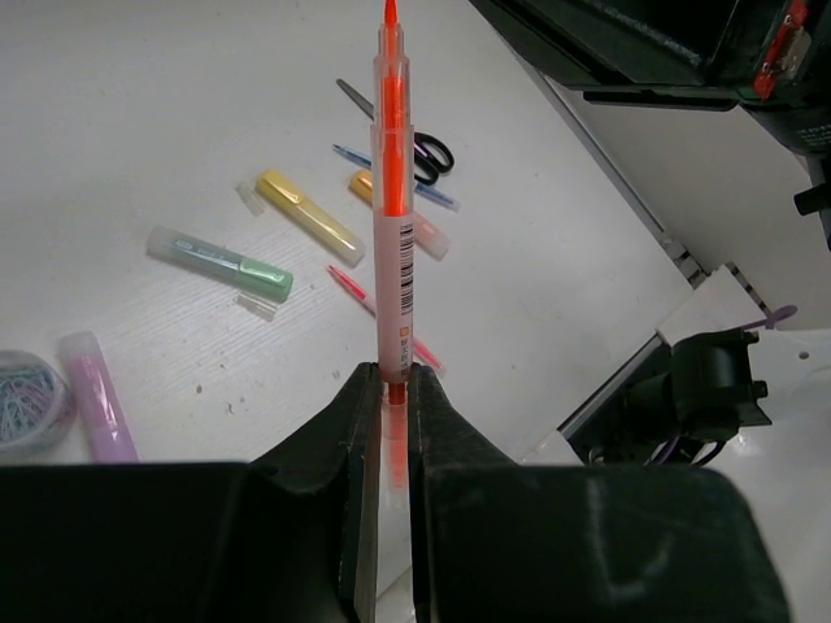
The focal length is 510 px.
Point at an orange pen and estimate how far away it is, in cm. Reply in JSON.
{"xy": [391, 129], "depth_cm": 11.7}
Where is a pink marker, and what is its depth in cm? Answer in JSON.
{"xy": [79, 351], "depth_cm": 35.9}
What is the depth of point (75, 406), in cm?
34.3
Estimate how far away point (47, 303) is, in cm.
36.8
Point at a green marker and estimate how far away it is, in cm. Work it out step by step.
Location: (252, 275)
Edges: (150, 238), (290, 289)
Apparent span = √((290 − 150)² + (289 − 238)²) = 149 px
Actual span ≈ 11.9 cm
Distance = focal length × actual span / apparent span = 510 × 11.9 / 149 = 40.7 cm
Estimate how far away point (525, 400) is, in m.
0.496
